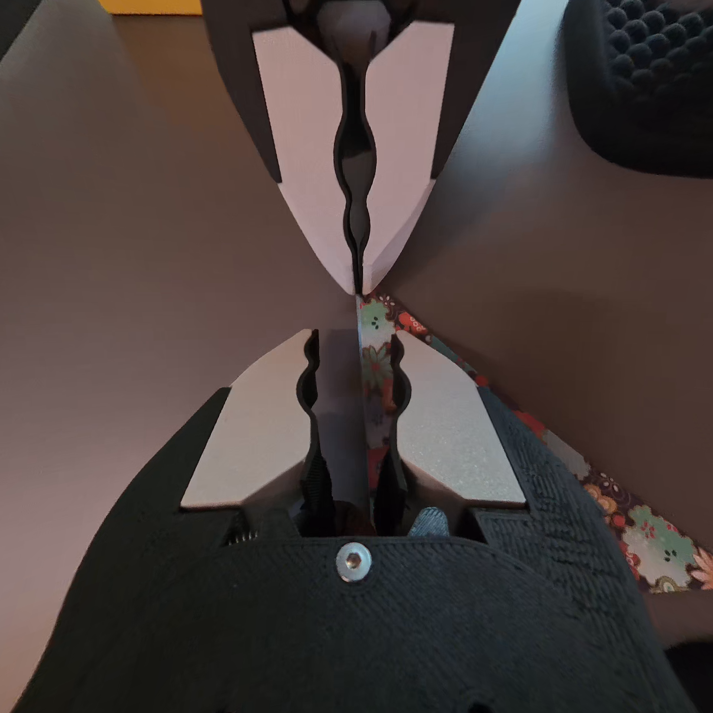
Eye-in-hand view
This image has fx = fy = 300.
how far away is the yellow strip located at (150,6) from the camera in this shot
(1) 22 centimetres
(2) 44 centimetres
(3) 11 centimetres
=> (1)
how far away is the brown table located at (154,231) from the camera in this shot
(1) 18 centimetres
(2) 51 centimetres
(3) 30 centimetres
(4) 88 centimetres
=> (1)
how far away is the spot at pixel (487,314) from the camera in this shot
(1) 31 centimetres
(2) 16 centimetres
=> (2)
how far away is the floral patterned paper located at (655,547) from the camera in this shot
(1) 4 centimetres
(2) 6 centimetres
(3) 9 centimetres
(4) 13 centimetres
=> (4)
